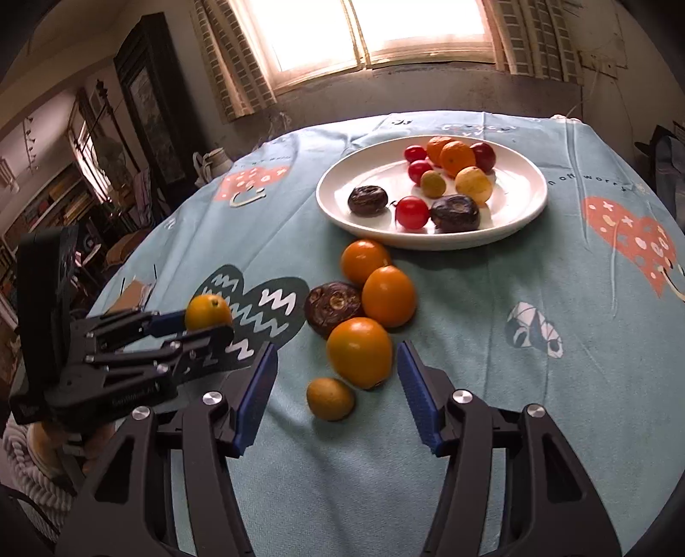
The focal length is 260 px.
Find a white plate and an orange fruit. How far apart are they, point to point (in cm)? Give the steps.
White plate: at (519, 196), depth ~ 21.8 cm
Orange fruit: at (358, 347), depth ~ 13.8 cm
Offset across the image ~ 21.6 cm
Depth offset = 21.8 - 13.8 = 8.0 cm
Total distance = sqrt(offset across the image**2 + depth offset**2) = sqrt(21.6**2 + 8.0**2) = 23.0 cm
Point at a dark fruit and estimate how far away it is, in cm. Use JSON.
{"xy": [453, 213], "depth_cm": 19.6}
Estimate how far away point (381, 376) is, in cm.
13.6
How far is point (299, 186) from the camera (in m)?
0.369
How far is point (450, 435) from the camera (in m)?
0.063
